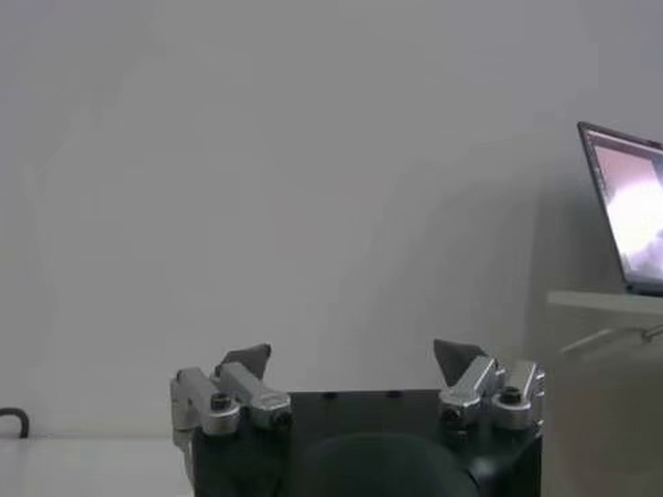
the spot at (95, 84) camera distance = 20.9 inches
depth at the spot at (88, 120) = 20.7 inches
farther from viewpoint the spot at (195, 133) vs the spot at (651, 161) = the spot at (651, 161)
distance between the spot at (305, 223) and the spot at (122, 434) = 13.3 inches
distance camera to the spot at (41, 266) = 19.9 inches
the spot at (195, 133)–the spot at (95, 84) distance = 4.8 inches
